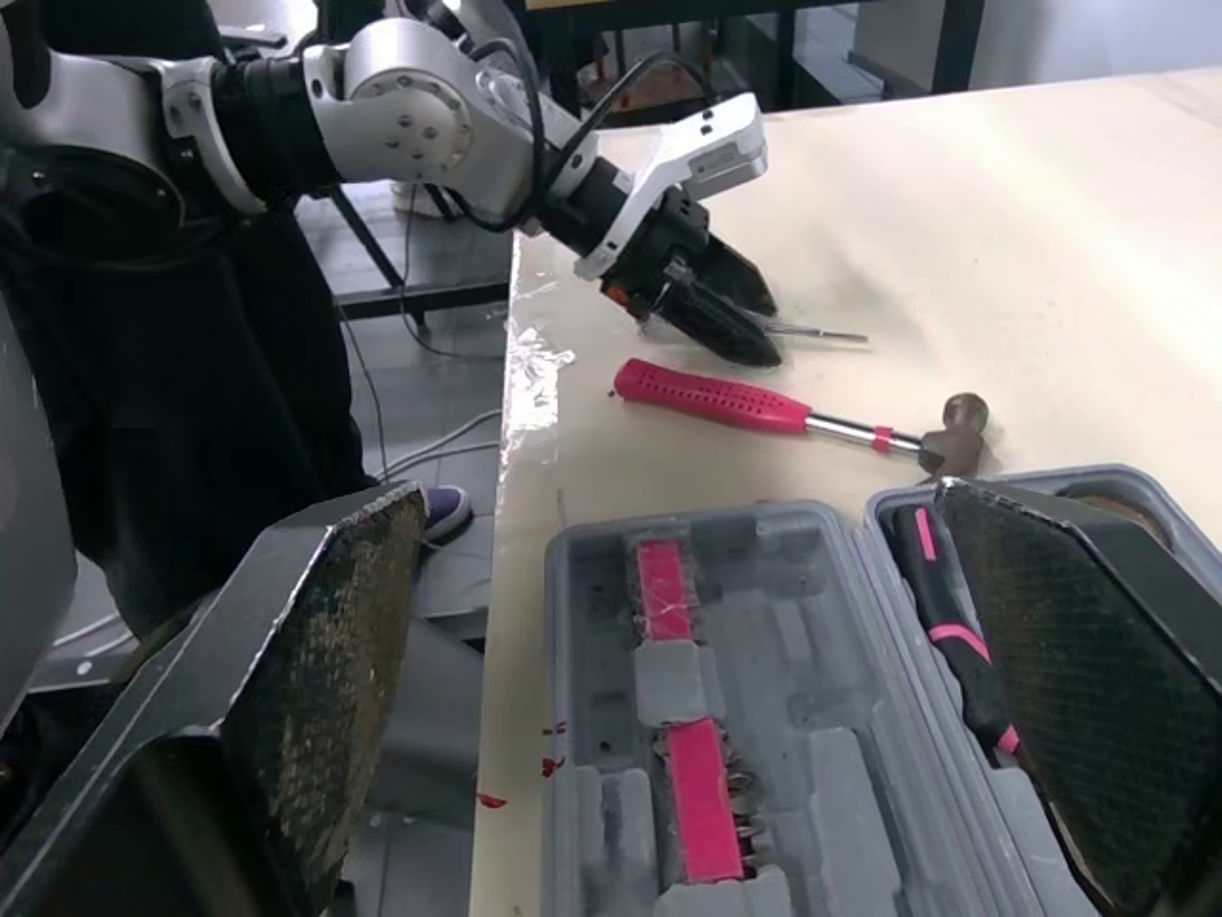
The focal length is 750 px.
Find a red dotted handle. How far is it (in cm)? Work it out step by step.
Pixel: (728, 402)
Edge pixels: (618, 376), (804, 420)
Size in the image = sqrt((804 - 618)^2 + (420 - 376)^2) = 191 px
True size: about 9.7 cm
Distance from the camera = focal length * true size / size in the image = 750 * 9.7 / 191 = 38.1 cm
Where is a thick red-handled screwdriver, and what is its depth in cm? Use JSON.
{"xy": [948, 449], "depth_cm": 31.0}
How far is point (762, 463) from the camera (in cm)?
35.0
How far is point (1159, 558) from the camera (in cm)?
6.8
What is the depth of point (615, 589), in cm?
29.2
